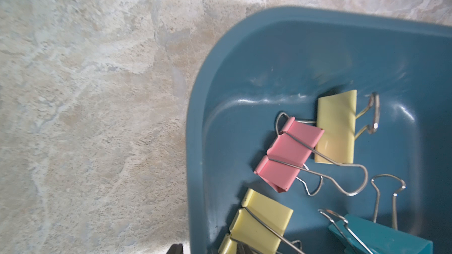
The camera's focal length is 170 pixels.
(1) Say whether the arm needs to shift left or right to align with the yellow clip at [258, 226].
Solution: Right.
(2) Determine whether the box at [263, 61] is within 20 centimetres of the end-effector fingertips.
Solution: Yes.
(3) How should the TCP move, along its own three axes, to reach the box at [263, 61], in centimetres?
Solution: Right 2.9 centimetres / up 8.6 centimetres / forward 4.7 centimetres.
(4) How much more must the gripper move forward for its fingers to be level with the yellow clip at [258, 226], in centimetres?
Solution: About 2.1 centimetres.
